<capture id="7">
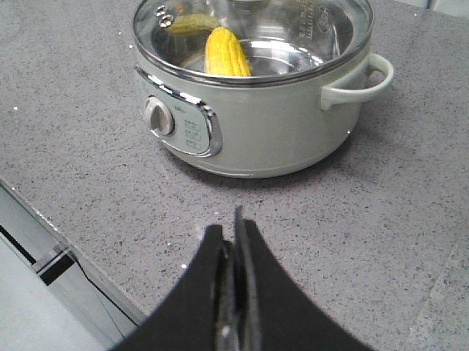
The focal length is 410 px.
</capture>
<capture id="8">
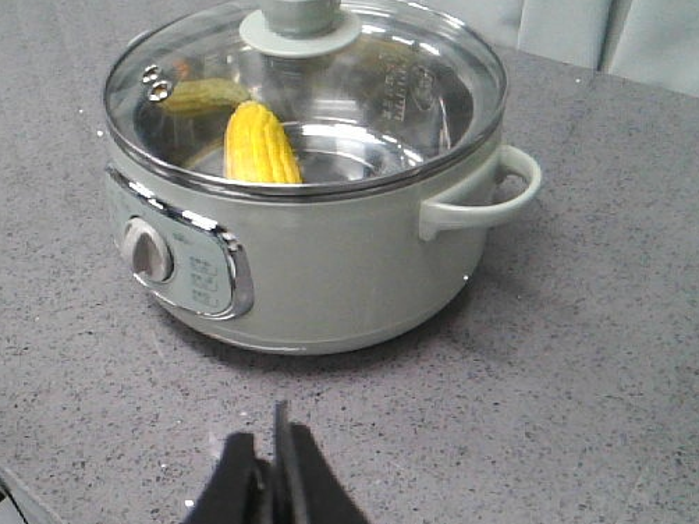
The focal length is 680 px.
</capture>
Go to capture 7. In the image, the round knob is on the left.
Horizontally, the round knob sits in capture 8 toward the left.
